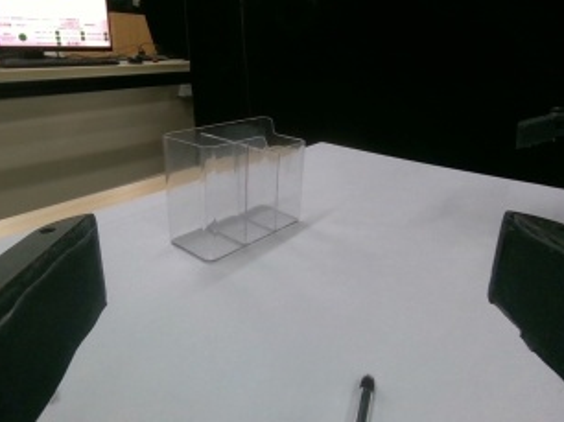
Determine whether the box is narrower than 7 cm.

No

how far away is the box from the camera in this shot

33.0 cm

